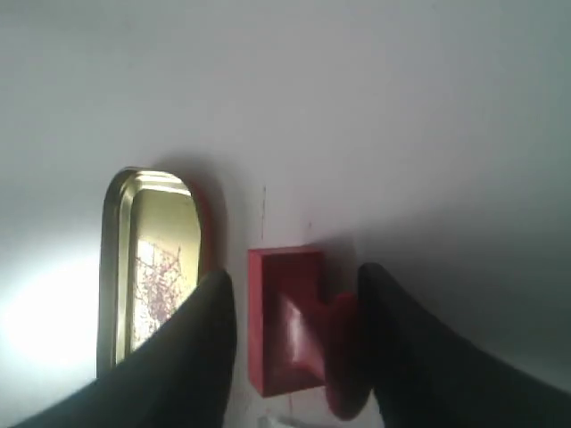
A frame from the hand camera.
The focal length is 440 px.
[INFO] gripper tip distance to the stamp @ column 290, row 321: 0.4 cm
